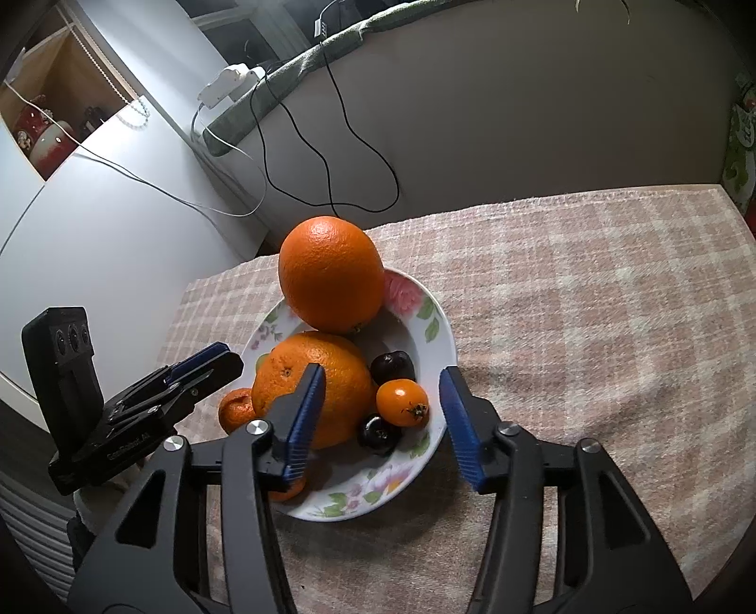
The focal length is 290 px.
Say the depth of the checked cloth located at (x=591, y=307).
Roughly 0.15 m.
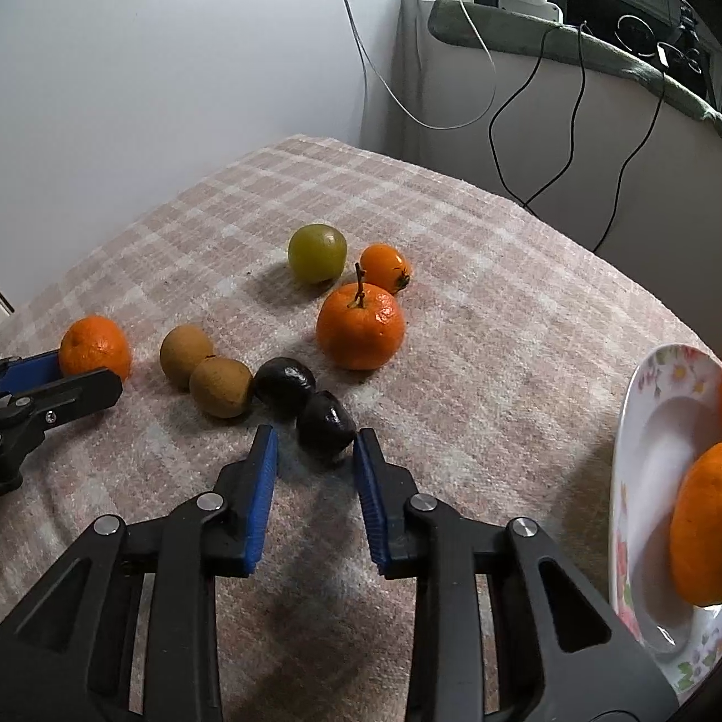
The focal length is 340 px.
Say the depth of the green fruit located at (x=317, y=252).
Roughly 0.17 m.
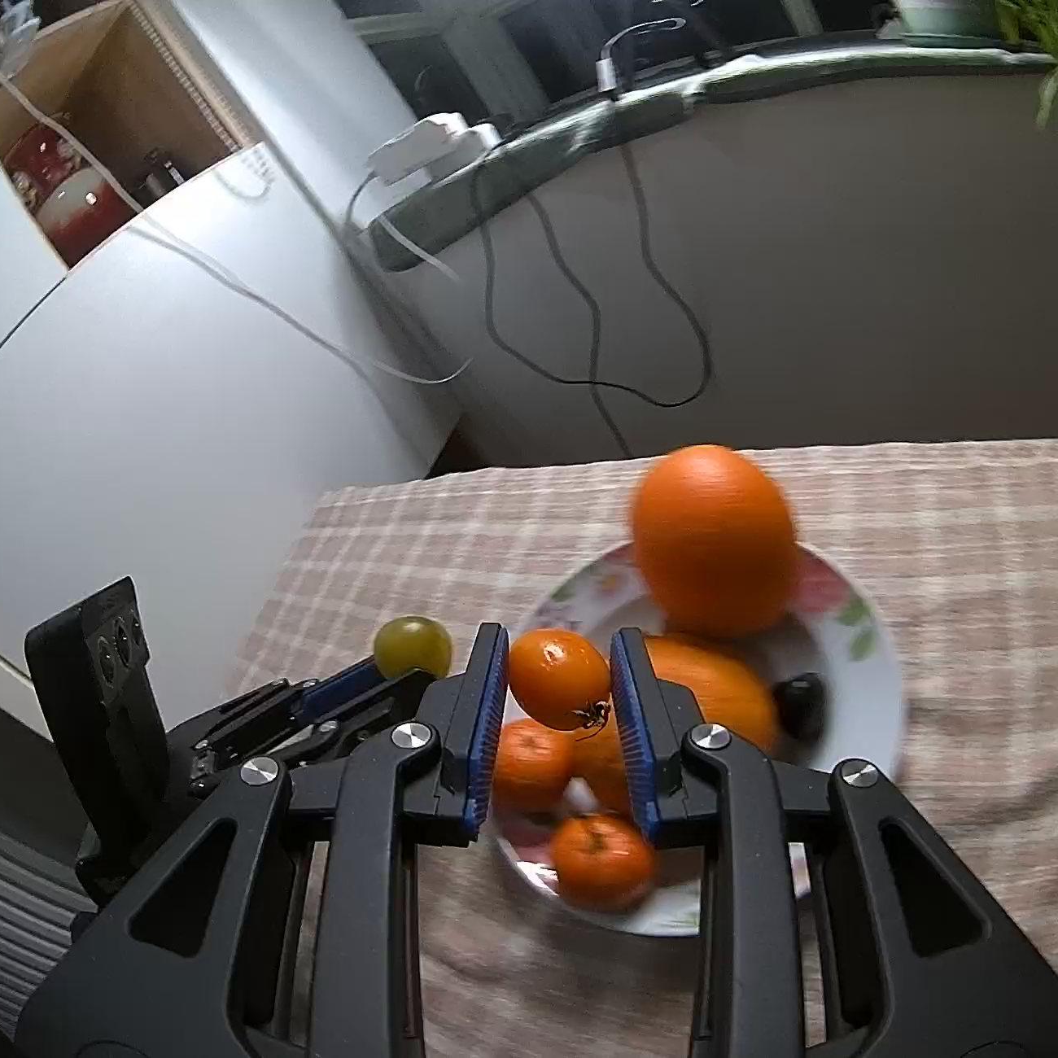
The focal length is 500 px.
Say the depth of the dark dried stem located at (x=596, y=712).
Roughly 0.12 m.
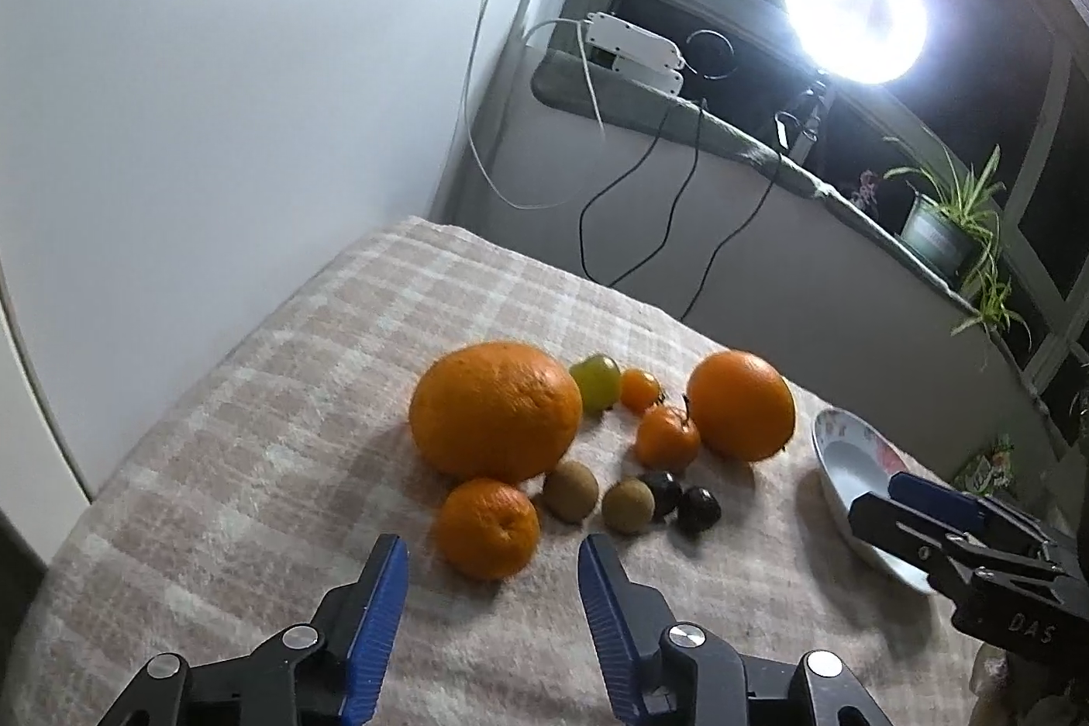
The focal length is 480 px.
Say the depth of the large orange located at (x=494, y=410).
Roughly 0.20 m.
